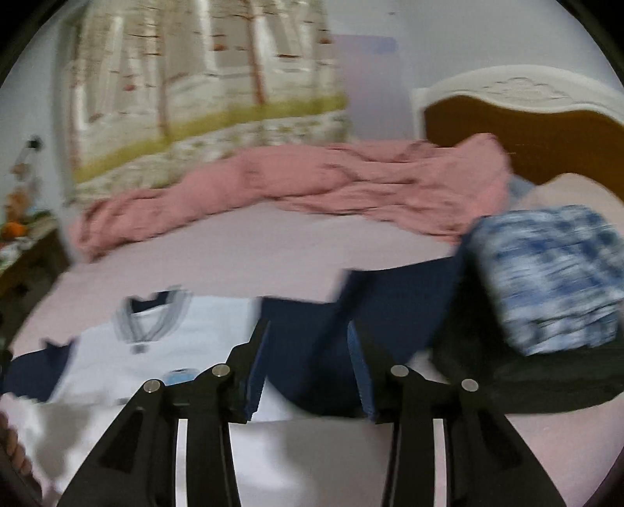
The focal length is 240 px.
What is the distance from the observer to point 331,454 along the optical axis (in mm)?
164

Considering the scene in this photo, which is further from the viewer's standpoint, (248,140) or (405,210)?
(248,140)

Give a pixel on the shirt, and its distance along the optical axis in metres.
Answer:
[163,351], 0.310 metres

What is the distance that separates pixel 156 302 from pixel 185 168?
77.9 cm

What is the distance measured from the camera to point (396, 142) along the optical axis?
2.331 feet

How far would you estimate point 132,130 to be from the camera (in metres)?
0.82

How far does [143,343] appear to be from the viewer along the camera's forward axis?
324mm

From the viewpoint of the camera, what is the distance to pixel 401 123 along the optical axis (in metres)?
1.14

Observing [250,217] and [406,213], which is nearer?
[406,213]

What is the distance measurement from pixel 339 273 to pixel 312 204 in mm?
329

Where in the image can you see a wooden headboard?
[526,129]

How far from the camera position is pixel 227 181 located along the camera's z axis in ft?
2.74

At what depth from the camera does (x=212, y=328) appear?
350mm

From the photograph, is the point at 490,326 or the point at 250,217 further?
the point at 250,217

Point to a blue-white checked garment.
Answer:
(546, 276)

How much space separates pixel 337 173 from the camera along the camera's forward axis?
2.240 feet

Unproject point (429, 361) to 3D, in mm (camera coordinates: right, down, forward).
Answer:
(139, 117, 241)

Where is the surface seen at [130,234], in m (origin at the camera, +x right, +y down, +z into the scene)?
(-0.715, -0.112, 0.751)

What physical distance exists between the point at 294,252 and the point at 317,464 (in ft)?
1.38

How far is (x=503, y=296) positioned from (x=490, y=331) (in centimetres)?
4.3

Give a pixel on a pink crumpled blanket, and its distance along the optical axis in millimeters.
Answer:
[312,183], 717 millimeters
